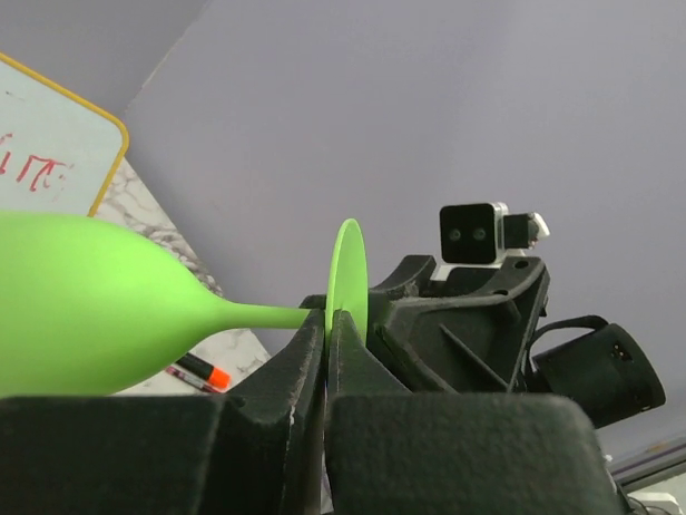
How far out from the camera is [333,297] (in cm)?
14.2

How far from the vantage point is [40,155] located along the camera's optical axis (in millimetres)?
443

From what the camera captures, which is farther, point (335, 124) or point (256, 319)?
point (335, 124)

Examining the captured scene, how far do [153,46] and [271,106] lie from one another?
229 mm

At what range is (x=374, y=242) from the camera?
0.750 meters

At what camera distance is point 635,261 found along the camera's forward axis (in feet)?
2.010

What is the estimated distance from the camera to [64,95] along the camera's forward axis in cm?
44.1

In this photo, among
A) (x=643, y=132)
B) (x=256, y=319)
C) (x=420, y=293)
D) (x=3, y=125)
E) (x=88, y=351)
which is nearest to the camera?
(x=88, y=351)

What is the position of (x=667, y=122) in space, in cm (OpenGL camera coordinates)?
(42.6, 17.8, -56.1)

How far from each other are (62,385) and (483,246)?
0.781 ft

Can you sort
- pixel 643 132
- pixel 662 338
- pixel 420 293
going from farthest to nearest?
pixel 662 338
pixel 643 132
pixel 420 293

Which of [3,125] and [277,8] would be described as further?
[277,8]

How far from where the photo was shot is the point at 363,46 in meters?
0.684

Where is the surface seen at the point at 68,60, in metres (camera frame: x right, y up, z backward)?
(-0.420, 0.301, -0.673)

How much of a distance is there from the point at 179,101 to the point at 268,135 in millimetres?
196

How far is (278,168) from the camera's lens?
2.569 feet

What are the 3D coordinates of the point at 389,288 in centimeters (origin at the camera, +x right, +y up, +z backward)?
(2.6, -1.7, -24.6)

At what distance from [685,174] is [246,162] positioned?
0.676 m

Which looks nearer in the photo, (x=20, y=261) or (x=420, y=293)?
(x=20, y=261)

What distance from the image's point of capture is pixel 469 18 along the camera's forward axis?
62.0 cm

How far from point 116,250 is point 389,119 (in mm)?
599

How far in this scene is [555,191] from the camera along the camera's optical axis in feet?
2.065

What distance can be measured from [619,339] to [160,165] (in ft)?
2.731
